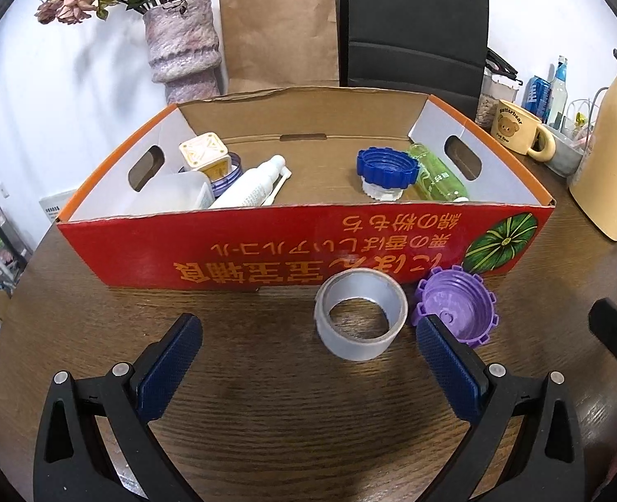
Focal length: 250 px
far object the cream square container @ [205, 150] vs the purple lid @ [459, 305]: cream square container
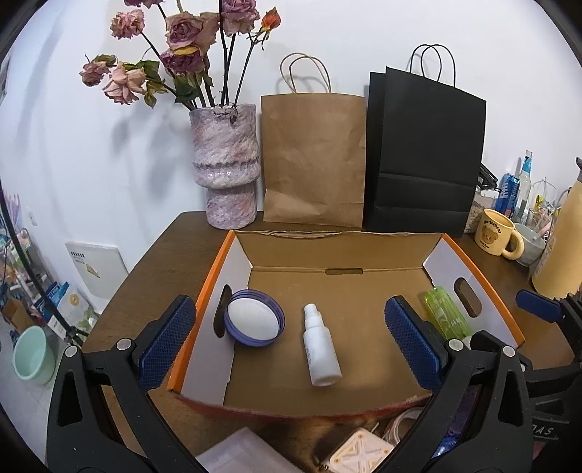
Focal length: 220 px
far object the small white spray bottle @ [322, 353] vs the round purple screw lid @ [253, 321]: round purple screw lid
